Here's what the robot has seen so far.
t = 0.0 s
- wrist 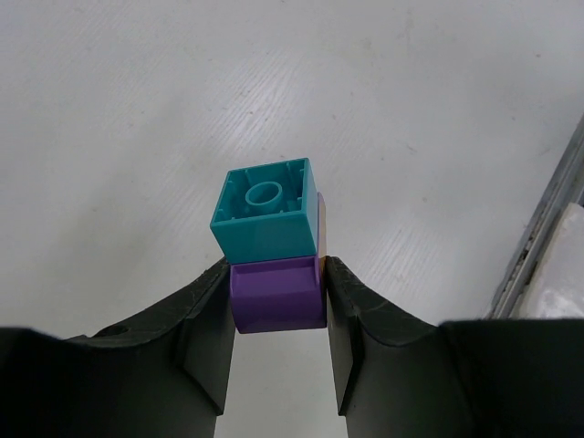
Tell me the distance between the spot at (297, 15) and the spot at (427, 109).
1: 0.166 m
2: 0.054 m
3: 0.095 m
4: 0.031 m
1
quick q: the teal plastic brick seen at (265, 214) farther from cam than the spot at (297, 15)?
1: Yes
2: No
2
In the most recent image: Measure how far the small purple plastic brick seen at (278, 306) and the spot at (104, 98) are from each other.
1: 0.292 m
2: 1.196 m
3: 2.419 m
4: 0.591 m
1
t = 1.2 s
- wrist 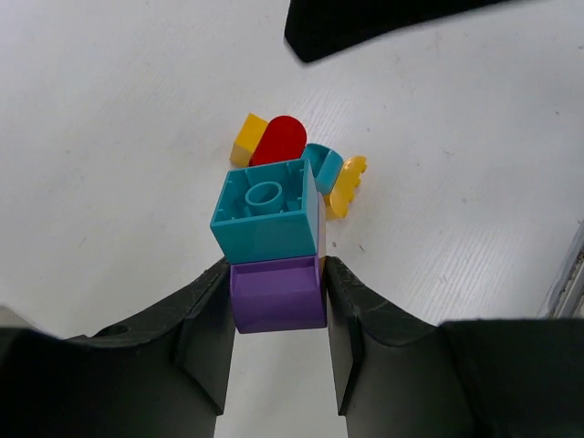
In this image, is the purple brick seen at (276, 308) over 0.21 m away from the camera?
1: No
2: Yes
1
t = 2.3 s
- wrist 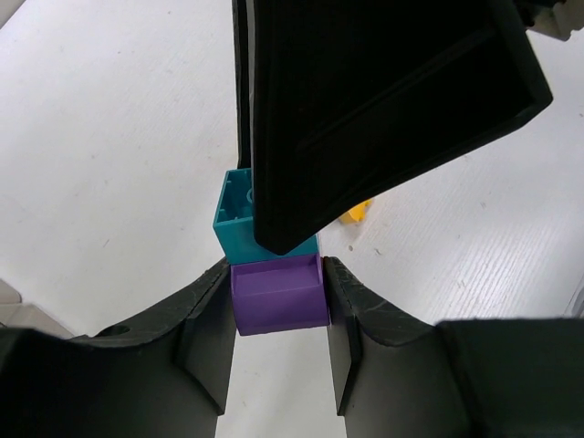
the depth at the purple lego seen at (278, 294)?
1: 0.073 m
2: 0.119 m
2
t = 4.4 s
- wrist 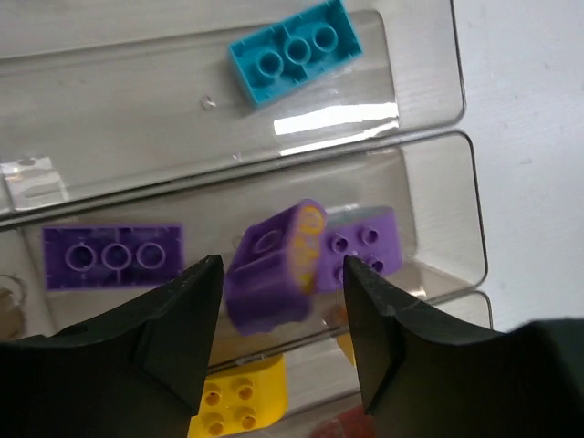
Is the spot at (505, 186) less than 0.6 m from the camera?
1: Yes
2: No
1
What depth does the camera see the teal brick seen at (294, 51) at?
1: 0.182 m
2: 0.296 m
1
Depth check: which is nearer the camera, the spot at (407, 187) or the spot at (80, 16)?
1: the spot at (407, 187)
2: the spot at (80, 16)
2
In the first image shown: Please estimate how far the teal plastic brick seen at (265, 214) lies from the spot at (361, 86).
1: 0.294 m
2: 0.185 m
1
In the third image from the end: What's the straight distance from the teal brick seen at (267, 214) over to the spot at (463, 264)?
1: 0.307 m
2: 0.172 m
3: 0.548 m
1
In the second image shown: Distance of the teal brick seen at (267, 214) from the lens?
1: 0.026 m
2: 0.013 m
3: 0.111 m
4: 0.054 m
3
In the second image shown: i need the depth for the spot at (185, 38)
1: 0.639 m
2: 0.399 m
2
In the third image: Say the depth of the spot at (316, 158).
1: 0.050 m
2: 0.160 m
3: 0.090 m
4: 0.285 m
3
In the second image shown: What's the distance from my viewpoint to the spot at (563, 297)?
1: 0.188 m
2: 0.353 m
2
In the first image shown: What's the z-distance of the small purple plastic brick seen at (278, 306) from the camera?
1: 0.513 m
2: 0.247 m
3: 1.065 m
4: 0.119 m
4
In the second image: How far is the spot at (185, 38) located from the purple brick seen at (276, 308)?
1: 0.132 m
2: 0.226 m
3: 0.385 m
3
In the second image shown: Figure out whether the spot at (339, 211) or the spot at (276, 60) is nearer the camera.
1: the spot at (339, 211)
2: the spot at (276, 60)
1
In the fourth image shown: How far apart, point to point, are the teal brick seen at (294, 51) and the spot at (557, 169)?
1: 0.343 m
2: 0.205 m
2
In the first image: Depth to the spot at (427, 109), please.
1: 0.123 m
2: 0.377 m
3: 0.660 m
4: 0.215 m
2
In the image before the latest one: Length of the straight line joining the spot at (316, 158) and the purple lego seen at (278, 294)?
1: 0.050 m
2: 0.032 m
1
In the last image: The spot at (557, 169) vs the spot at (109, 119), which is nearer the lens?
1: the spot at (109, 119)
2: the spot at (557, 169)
1
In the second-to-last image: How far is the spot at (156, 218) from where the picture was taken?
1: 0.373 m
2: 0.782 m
1
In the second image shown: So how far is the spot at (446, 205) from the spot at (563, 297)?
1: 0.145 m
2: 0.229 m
1
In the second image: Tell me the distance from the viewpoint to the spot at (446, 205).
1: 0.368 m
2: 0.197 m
1
